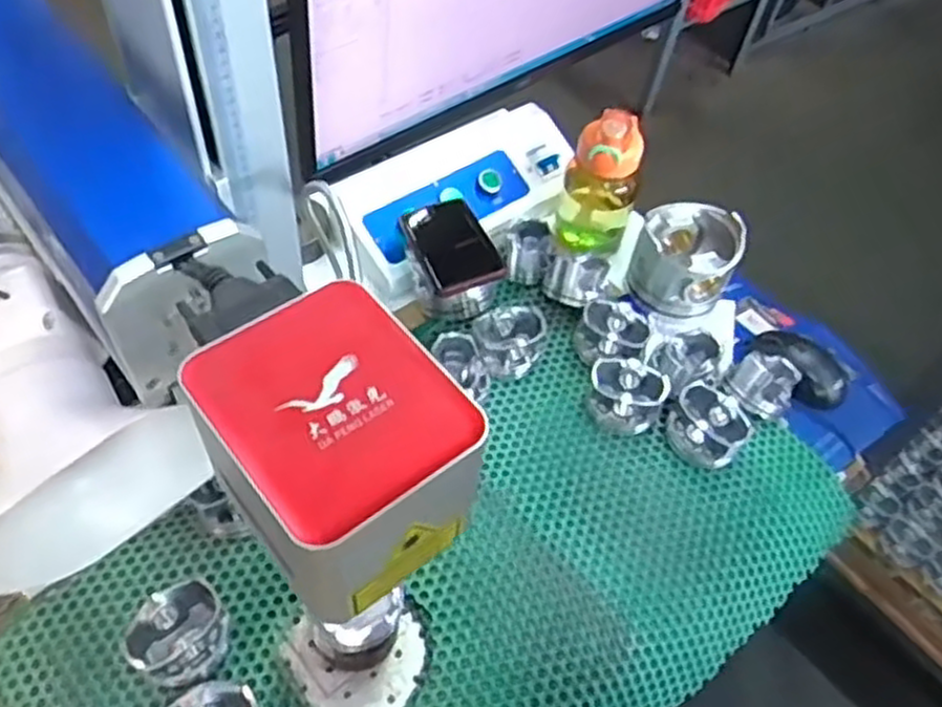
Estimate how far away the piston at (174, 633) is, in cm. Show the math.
Endpoints: (175, 584), (174, 688)
Actual size: about 8.1 cm
Size in pixels = sqrt((175 - 174)^2 + (688 - 584)^2) = 104 px
Focal length: about 790 px
Depth = focal length * actual size / size in pixels = 790 * 8.1 / 104 = 61.5 cm
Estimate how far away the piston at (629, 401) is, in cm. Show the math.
Endpoints: (586, 396), (668, 396)
Actual size: about 8.2 cm
Size in pixels = 668 - 586 = 82 px
Depth = focal length * actual size / size in pixels = 790 * 8.2 / 82 = 79.0 cm
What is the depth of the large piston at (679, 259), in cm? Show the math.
Endpoints: (631, 258), (742, 258)
Actual size: about 13.0 cm
Size in pixels = 742 - 631 = 111 px
Depth = focal length * actual size / size in pixels = 790 * 13.0 / 111 = 92.5 cm
